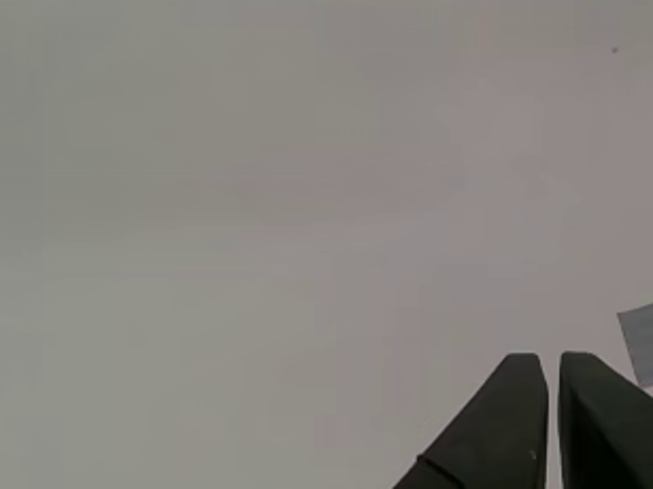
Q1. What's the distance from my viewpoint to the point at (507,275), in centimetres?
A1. About 24.7 centimetres.

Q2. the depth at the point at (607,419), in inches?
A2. Depth: 3.1 inches.

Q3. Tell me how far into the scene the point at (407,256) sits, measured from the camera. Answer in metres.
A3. Looks like 0.254 metres.

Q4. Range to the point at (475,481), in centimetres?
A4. Roughly 6.7 centimetres from the viewpoint.

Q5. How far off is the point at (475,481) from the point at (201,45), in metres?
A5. Somewhere around 0.229 metres.

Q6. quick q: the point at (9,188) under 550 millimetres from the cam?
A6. yes

